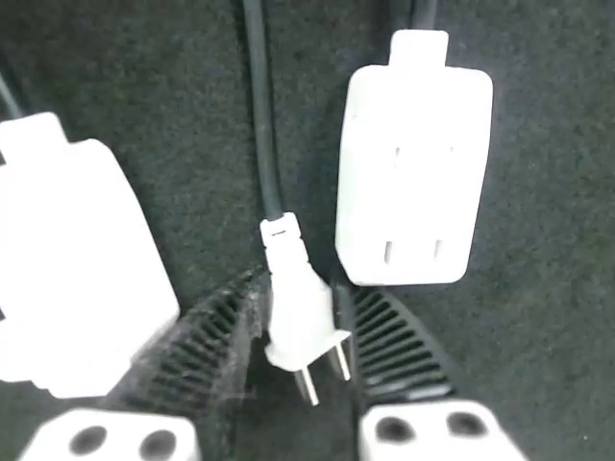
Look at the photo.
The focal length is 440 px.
How far away from the viewer does the white outlet socket near (413, 163) sit? Give it in meters. Just the number.
0.092
How much more remote from the camera is the spot at (587, 112) than the spot at (104, 316)? Give it in meters. Just the number.
0.028
Seen from the camera, which is farther off, the spot at (347, 221) or the spot at (574, 213)?
spot at (574, 213)
how far away is the spot at (200, 18) from the camera in this shot
Give it in meters. Just the number.
0.093
between the spot at (207, 260) and the spot at (422, 306) which is further from camera
spot at (422, 306)
If you stretched a string from the small white two-prong plug near (303, 322) straight to the spot at (574, 213), how long would it be? Give it in meters. Just the number.
0.089
Depth estimate for the small white two-prong plug near (303, 322), please. Give it in meters. Just the number.
0.115
